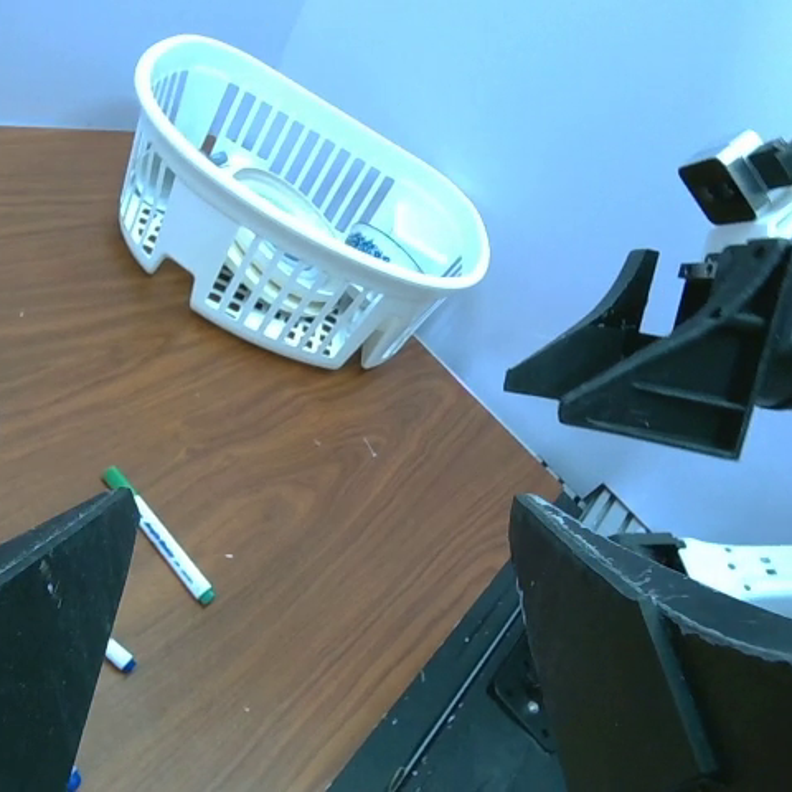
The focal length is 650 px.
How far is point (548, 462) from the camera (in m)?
0.867
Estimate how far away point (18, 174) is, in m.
0.655
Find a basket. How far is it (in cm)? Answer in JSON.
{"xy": [320, 240], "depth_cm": 54.4}
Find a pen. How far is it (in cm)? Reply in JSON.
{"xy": [167, 545], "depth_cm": 45.4}
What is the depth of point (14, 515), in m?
0.421
